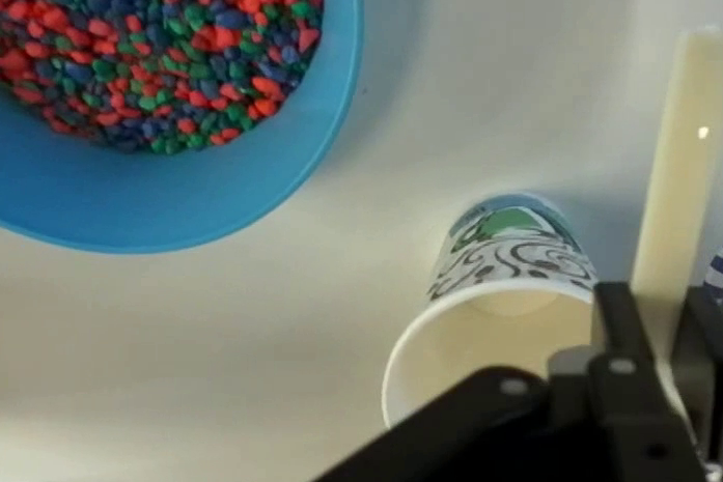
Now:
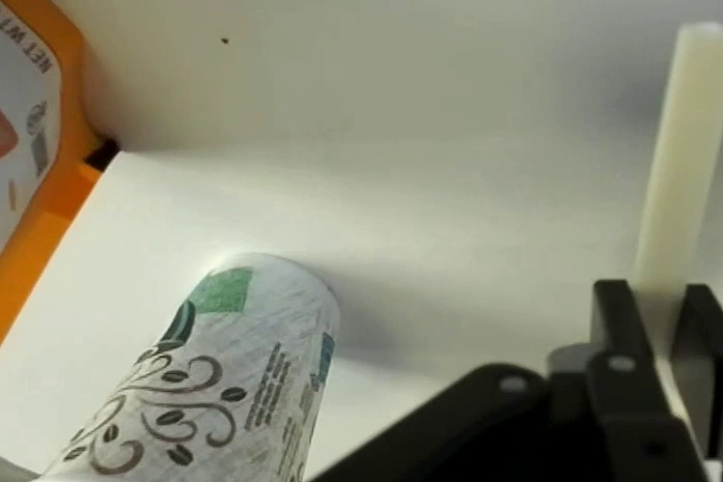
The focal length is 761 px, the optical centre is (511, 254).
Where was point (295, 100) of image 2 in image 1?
[22, 367]
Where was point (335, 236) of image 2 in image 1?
[61, 468]
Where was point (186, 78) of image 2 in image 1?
out of view
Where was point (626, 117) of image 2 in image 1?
[257, 361]
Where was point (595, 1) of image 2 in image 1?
[219, 291]
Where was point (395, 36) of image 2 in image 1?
[91, 320]
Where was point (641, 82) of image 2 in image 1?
[260, 338]
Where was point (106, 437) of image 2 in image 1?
out of view
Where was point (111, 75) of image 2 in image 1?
out of view
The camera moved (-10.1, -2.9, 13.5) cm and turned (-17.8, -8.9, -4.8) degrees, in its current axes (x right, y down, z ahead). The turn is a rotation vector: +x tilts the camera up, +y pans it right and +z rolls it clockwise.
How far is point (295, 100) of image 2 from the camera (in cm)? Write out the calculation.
In image 1: (22, 367)
Lens distortion: small
Corrected for the turn = (22, 367) rotated by (17.8, 8.9, 4.8) degrees = (174, 95)
Shift in x = 174 - 295 = -121 px
Pixels from centre = 174 - 511 = -337 px
Depth = (focal length · move right - pixels from centre · move ahead) / shift = (761 · (-10.1) - (-337) · 13.5) / (-121) = (-7686.1 - (-4549.5)) / (-121) = -3136.6 / (-121) = 25.9 cm
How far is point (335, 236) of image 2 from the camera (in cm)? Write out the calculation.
In image 1: (61, 468)
Lens distortion: small
Corrected for the turn = (61, 468) rotated by (17.8, 8.9, 4.8) degrees = (214, 190)
Shift in x = 214 - 335 = -121 px
Pixels from centre = 214 - 511 = -297 px
Depth = (focal length · move right - pixels from centre · move ahead) / shift = (761 · (-10.1) - (-297) · 13.5) / (-121) = (-7686.1 - (-4009.5)) / (-121) = -3676.6 / (-121) = 30.4 cm
